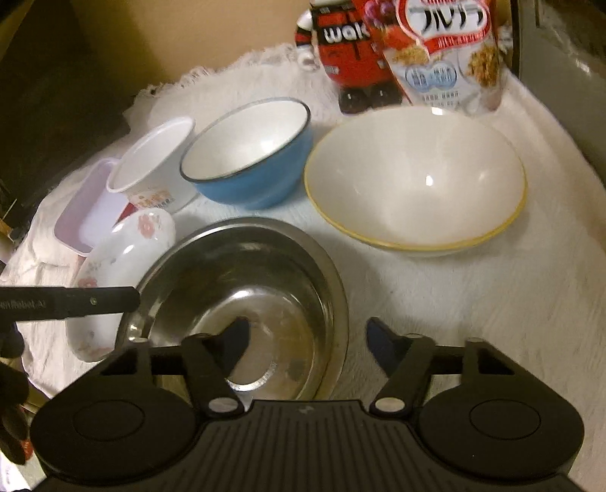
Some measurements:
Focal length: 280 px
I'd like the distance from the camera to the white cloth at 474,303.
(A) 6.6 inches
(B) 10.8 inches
A
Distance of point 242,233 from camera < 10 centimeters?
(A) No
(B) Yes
A
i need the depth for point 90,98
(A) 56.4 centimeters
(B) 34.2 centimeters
B
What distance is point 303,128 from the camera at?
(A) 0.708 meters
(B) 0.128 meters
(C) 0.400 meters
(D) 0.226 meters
D
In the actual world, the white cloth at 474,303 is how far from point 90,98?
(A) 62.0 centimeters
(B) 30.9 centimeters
A
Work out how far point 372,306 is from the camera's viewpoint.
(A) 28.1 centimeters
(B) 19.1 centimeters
B
